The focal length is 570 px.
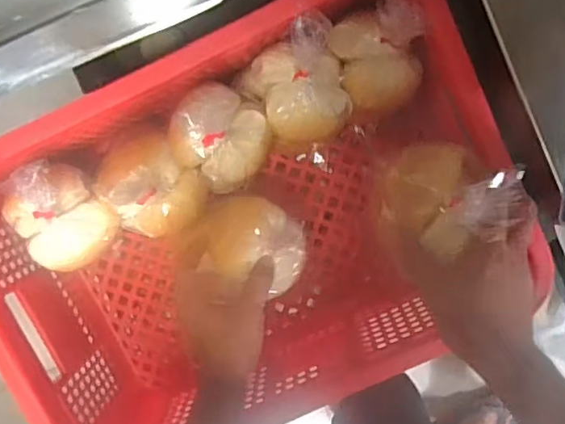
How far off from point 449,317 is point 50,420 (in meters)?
0.406

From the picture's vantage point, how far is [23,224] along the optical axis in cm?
59.3

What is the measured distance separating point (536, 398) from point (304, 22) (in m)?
0.352

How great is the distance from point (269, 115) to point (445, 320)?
26.3 cm

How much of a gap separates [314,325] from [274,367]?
0.081 meters

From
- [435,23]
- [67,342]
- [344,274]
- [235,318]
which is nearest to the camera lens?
[435,23]

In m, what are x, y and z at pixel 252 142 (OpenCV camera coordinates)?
(-0.030, -0.070, 0.570)

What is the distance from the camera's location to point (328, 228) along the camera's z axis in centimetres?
71.8

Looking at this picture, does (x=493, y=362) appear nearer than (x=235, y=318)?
Yes

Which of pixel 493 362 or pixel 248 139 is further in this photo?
pixel 248 139

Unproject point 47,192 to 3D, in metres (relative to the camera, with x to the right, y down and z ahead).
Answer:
(-0.222, -0.018, 0.548)

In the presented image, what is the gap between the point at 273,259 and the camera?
0.597 metres

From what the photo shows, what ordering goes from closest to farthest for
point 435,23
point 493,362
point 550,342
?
point 493,362
point 435,23
point 550,342

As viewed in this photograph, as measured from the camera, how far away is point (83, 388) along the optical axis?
643 mm

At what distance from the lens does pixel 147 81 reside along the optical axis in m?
0.550

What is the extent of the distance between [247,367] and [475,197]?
0.892 feet

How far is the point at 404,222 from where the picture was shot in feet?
1.529

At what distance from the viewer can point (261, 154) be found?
57.9 cm

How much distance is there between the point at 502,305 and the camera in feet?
1.389

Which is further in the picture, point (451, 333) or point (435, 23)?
point (435, 23)

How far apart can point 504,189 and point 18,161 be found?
44.4 centimetres

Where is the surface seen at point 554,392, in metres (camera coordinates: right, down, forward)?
(0.190, 0.126, 0.387)

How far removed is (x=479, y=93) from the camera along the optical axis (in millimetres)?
505
